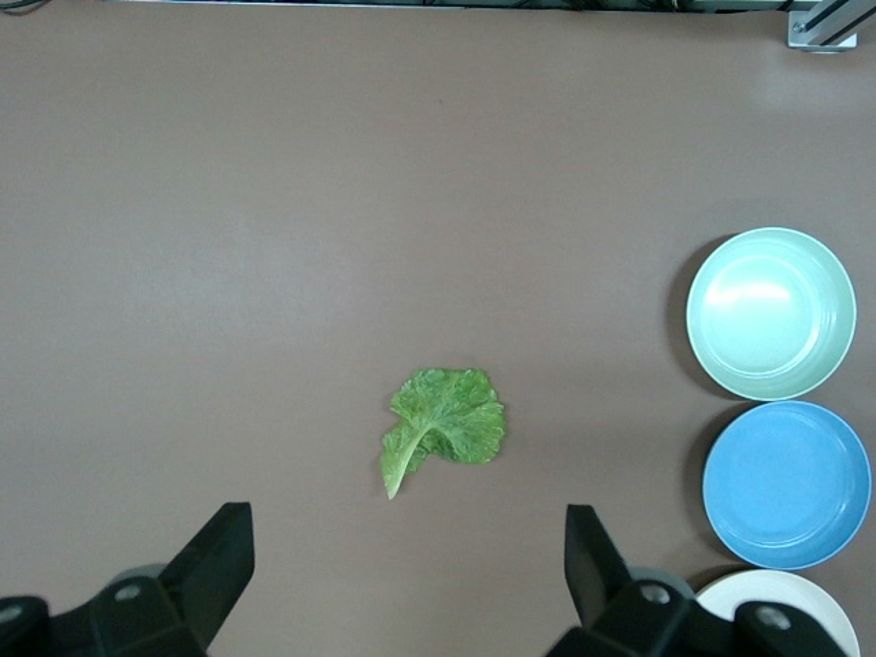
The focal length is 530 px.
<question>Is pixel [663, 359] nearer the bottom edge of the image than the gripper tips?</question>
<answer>No.</answer>
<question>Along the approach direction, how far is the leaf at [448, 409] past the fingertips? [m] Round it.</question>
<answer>0.44</answer>
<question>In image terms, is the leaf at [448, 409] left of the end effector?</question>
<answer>No.</answer>
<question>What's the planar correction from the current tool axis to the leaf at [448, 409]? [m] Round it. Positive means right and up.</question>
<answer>0.02, -0.06</answer>
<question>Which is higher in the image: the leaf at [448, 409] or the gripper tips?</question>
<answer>The leaf at [448, 409].</answer>
